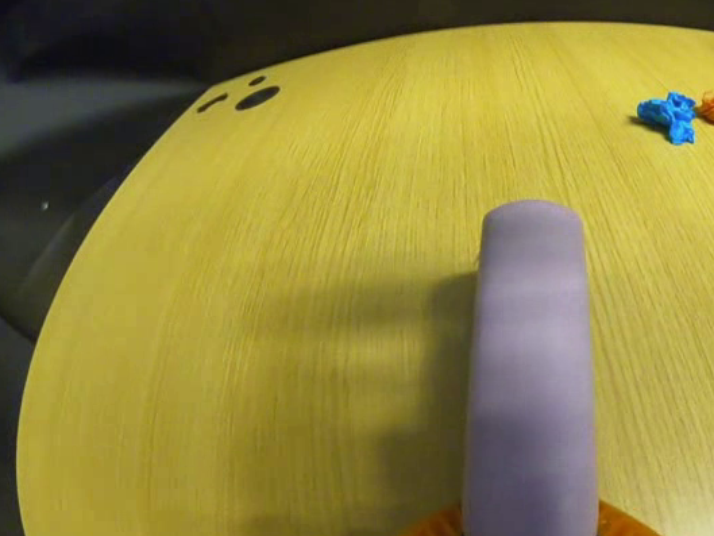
The vector from the point at (x=244, y=227) to the lilac broom at pixel (x=527, y=358) has a length of 23.6cm.
Of the two, the point at (x=656, y=165) and the lilac broom at pixel (x=527, y=358), the one nearest the camera is the lilac broom at pixel (x=527, y=358).
The estimated depth of the point at (x=244, y=227) from the camera is 29.7cm.
